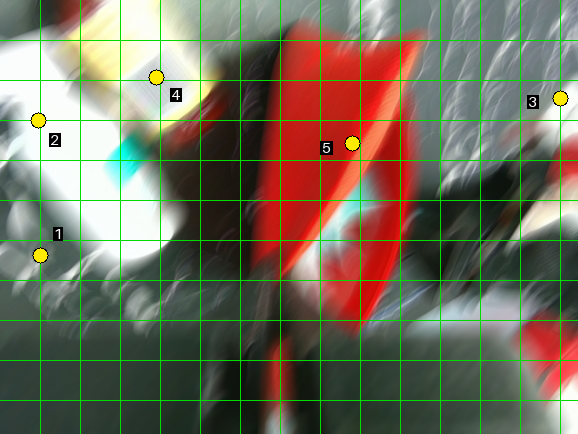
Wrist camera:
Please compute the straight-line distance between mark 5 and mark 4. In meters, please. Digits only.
0.086
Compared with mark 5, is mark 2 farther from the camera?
Yes.
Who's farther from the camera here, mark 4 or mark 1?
mark 1
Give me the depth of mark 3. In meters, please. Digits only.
0.162
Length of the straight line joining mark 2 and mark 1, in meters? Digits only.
0.088
